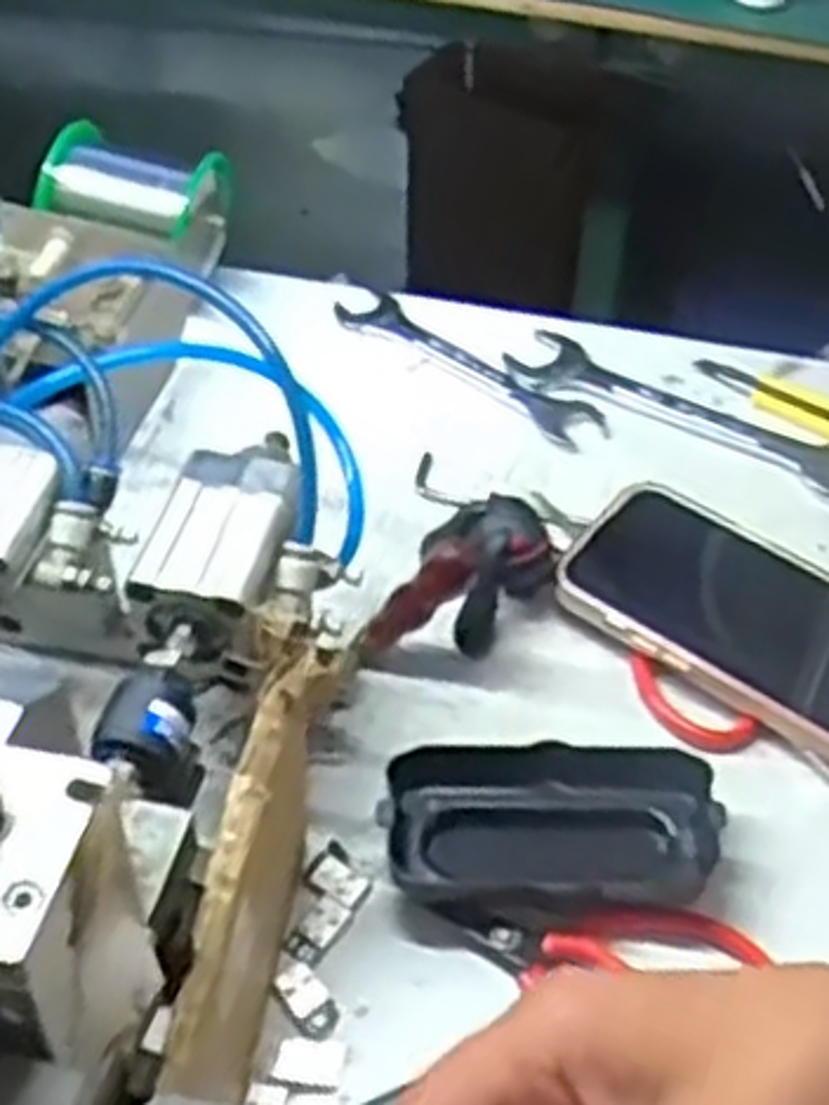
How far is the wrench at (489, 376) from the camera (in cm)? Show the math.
Opposite edges: (338, 300), (573, 429)
Physical size parallel to the image plane ≈ 12.9 cm
Size in the image = sqrt((573 - 338)^2 + (429 - 300)^2) = 268 px
Focal length ≈ 1400 px
Distance = focal length * physical size / size in the image = 1400 * 12.9 / 268 = 67.4 cm
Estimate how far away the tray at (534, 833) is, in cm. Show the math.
Opposite edges: (387, 837), (724, 824)
Physical size parallel to the image plane ≈ 11.3 cm
Size in the image = sqrt((724 - 387)^2 + (837 - 824)^2) = 337 px
Distance = focal length * physical size / size in the image = 1400 * 11.3 / 337 = 46.9 cm
